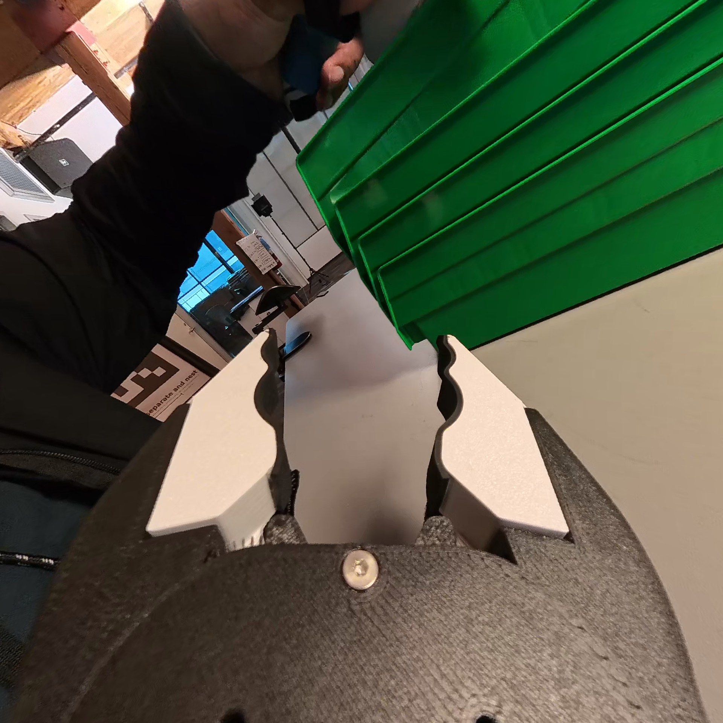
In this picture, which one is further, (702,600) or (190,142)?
(190,142)

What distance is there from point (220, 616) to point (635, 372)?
0.688ft

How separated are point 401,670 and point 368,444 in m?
0.210

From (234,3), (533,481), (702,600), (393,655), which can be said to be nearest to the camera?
(393,655)

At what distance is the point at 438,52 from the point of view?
0.156 metres

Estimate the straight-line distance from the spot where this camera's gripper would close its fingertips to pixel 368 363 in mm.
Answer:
206

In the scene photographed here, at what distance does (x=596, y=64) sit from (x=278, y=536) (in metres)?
0.226

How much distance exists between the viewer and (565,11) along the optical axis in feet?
0.447

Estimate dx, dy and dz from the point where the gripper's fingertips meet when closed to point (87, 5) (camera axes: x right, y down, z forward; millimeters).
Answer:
(-1855, -2398, 1902)

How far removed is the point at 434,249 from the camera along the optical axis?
20.5 cm

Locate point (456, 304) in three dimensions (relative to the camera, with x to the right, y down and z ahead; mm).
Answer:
(72, -43, 230)

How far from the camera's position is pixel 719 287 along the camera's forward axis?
173 millimetres

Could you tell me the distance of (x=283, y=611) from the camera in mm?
46

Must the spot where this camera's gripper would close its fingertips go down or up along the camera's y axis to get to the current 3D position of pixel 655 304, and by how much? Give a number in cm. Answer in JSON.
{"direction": "up", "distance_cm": 2.1}

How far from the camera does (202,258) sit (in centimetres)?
496.9

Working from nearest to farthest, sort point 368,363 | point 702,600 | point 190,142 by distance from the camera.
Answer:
point 702,600 < point 190,142 < point 368,363

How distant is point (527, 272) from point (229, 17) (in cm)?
24.5

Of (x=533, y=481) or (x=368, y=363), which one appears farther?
(x=368, y=363)

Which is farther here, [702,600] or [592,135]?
[592,135]

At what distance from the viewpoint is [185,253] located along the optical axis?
0.362 metres

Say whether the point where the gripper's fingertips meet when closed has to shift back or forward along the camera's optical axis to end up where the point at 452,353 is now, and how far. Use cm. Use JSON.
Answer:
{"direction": "back", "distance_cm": 3.6}

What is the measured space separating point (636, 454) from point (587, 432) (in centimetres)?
2.2

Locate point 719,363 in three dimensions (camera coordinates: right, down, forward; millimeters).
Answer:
(170, 1, 144)

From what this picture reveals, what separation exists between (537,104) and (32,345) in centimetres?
43.2

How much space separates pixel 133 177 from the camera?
283 mm

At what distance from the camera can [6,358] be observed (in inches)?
10.07

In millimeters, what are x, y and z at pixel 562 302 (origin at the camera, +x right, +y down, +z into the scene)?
(146, -43, 220)
